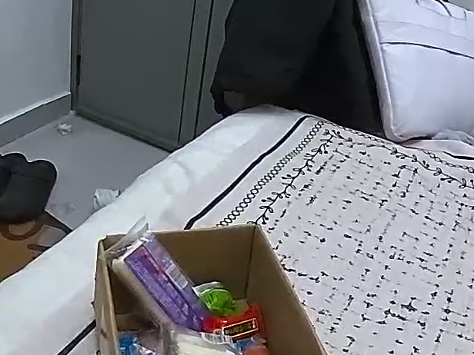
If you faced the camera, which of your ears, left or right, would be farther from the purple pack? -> left
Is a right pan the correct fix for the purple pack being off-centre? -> no
